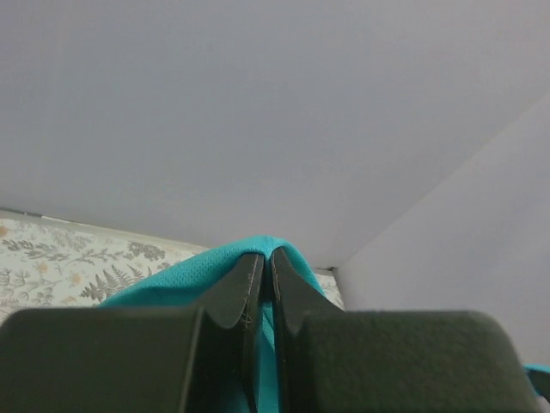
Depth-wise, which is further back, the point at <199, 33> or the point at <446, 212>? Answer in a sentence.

Of the pair the point at <199, 33> and the point at <446, 212>, the one farther out is the point at <446, 212>.

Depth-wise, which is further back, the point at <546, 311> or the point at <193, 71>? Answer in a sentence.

Of the pair the point at <546, 311> and the point at <193, 71>, the one farther out is the point at <546, 311>.

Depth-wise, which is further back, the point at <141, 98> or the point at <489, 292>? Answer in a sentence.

Of the pair the point at <141, 98> and the point at <489, 292>, the one farther out is the point at <489, 292>.

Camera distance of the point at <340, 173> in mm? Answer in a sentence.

Along the camera's viewing axis, the point at <340, 173> is 737 mm out.

